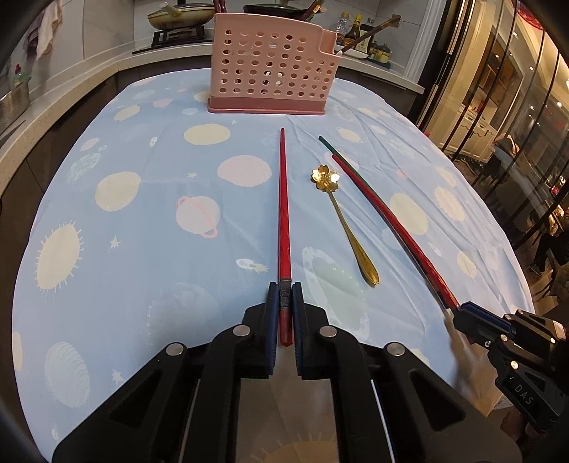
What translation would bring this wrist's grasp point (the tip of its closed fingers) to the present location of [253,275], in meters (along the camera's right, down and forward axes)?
(-0.019, -0.007, 0.005)

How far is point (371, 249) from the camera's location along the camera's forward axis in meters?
0.17

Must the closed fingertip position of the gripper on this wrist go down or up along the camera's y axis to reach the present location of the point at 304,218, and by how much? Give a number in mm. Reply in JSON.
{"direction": "up", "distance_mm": 45}

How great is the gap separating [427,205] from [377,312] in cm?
16.4

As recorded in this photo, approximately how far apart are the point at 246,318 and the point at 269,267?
0.175ft

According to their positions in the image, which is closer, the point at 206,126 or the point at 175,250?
the point at 175,250

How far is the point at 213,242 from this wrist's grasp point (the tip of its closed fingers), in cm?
5.8

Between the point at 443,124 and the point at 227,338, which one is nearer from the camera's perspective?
the point at 227,338

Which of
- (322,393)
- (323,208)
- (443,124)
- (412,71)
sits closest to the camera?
(322,393)

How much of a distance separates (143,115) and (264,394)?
0.35 metres

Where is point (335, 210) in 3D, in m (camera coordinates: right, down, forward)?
(0.044, -0.018, 0.184)

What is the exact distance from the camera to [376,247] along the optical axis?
0.17m

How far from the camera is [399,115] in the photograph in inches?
17.28

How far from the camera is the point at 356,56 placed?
0.72m

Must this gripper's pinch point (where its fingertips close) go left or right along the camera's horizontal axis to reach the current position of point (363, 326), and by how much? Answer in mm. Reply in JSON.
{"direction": "right", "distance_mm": 51}

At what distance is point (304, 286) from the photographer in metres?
0.14

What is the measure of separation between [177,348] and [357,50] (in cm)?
133.5

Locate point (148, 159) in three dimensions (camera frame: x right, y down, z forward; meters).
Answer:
(-0.139, -0.073, 0.183)

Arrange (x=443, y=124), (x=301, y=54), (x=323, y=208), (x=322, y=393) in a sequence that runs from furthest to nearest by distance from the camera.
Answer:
(x=443, y=124) > (x=301, y=54) > (x=323, y=208) > (x=322, y=393)

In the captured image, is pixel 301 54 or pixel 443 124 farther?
pixel 443 124

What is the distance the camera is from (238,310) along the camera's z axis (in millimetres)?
121

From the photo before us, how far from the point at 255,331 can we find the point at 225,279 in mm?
56

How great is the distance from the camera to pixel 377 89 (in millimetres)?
763

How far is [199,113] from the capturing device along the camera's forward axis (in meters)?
0.25

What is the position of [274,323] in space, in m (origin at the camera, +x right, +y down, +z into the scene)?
(-0.005, 0.039, 0.087)

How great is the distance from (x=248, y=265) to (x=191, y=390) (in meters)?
0.09

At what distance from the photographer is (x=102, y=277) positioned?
0.11 metres
